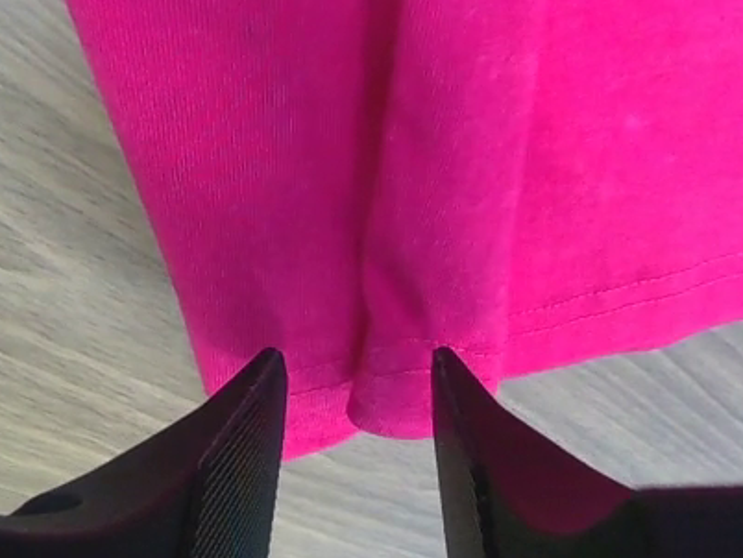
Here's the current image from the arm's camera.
Is the gripper to the left of the crimson fabric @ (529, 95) in the image?
Yes
Would the gripper still be short of the crimson fabric after advancing 40 mm in the direction it points?
No
